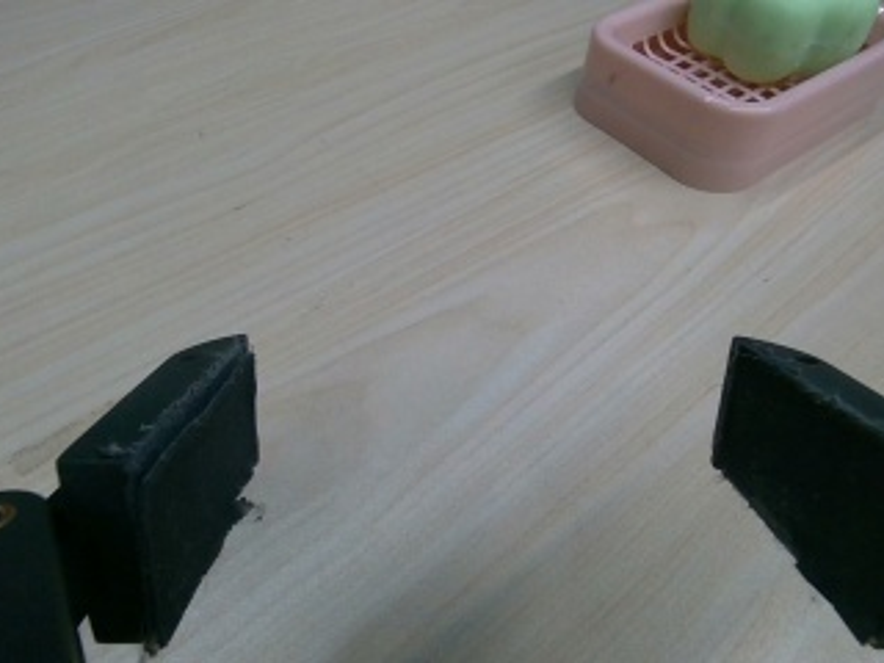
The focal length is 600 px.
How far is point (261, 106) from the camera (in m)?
0.26
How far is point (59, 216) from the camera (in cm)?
21.5
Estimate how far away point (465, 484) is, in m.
0.15
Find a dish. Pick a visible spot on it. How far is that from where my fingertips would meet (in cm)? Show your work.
Where the fingertips would meet: at (488, 366), depth ~ 11.2 cm
Dish: at (733, 125), depth ~ 20.8 cm
Forward = object depth - fingertip depth = 20.8 - 11.2 = 9.6 cm
Right of the fingertips ~ 9.5 cm
Down from the fingertips ~ -7.8 cm
Straight-line distance = sqrt(forward**2 + right**2 + down**2) = sqrt(9.6**2 + 9.5**2 + (-7.8)**2) = 15.6 cm
